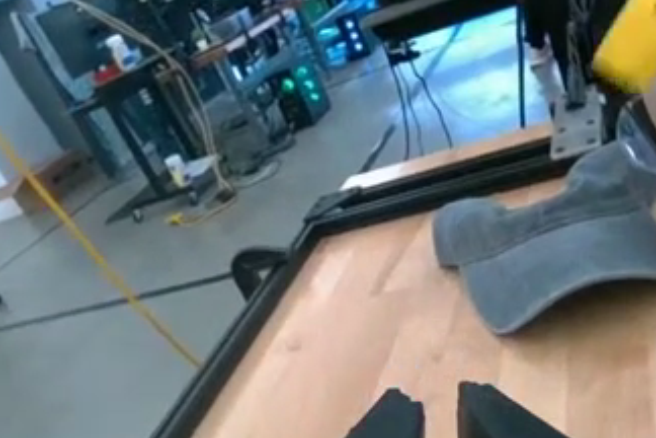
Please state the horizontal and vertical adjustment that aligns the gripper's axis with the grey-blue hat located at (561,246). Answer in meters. 0.126 meters to the right; 0.080 meters down.
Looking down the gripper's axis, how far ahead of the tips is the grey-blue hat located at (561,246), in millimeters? 361 millimeters.
